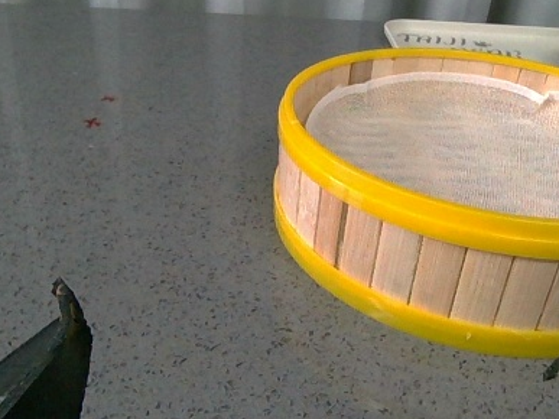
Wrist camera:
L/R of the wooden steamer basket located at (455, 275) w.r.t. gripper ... right
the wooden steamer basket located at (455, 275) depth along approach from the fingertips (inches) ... 4.1
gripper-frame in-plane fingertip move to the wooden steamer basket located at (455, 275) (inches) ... right 2.4, then down 2.6
